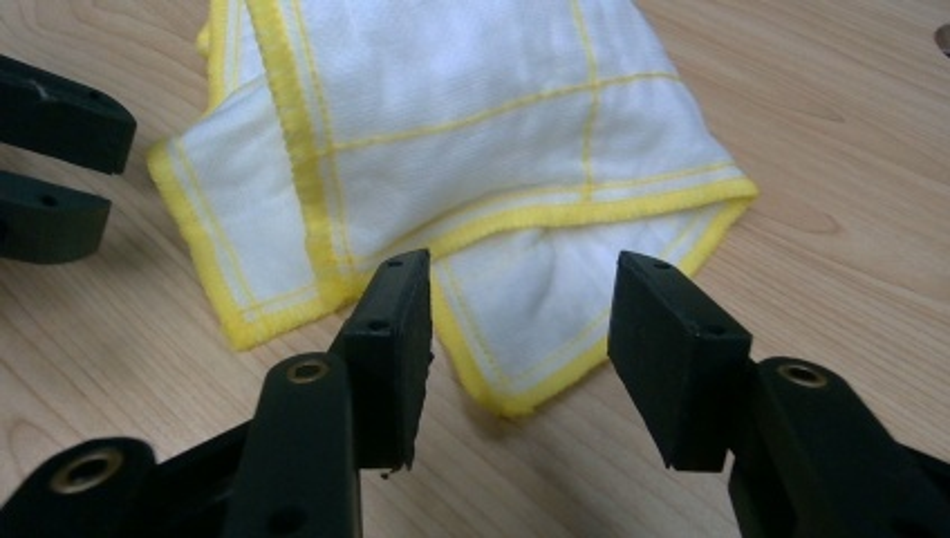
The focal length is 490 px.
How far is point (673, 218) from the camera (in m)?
0.17
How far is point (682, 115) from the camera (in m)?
0.16
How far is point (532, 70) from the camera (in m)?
0.14
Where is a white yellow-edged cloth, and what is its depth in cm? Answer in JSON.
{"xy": [473, 128], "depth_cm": 13.8}
